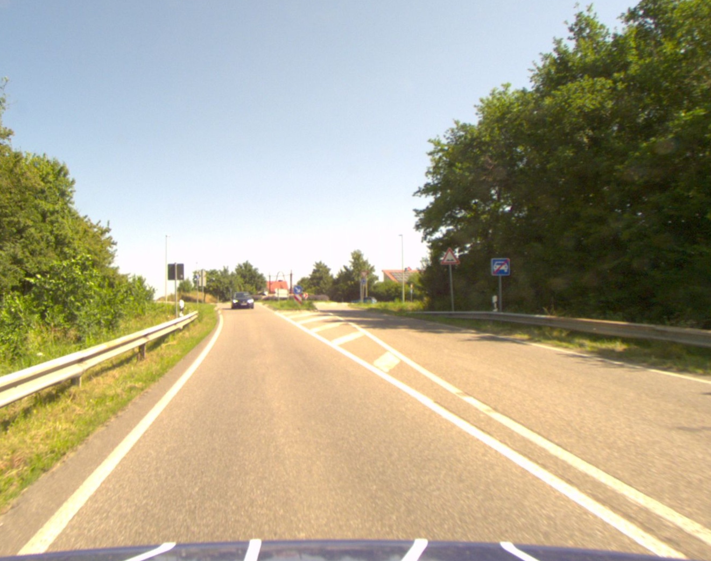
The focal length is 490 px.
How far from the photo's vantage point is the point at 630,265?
717 inches

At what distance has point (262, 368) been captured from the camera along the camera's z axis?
10186 millimetres

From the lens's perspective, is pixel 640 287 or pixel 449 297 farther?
pixel 449 297

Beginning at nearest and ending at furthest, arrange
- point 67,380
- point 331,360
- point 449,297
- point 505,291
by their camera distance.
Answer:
1. point 67,380
2. point 331,360
3. point 505,291
4. point 449,297

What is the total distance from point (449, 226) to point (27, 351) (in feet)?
81.5

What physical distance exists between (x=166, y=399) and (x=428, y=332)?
11800 mm

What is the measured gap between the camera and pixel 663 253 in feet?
55.9

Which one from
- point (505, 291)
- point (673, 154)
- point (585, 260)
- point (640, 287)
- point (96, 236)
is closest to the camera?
point (673, 154)

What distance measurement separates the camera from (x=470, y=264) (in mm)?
39087

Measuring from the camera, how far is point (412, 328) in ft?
63.9

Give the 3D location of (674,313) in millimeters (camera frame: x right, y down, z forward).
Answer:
(8958, 1033, 16585)

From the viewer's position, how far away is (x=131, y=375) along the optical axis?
28.0 ft

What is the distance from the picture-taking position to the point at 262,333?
1764 centimetres

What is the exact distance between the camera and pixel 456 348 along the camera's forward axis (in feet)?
43.7

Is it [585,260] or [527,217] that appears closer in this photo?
[585,260]

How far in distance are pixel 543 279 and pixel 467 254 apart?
46.0ft

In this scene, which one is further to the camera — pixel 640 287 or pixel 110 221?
pixel 110 221

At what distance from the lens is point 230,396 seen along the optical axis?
7.49 metres

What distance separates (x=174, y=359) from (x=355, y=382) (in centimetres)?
489

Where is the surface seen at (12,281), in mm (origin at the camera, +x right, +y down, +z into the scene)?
(-12219, 19, 15285)

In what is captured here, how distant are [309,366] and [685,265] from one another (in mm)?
13034

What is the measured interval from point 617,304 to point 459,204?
50.3 ft

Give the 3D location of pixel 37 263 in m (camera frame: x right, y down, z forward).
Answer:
(-13.47, -0.72, 18.39)
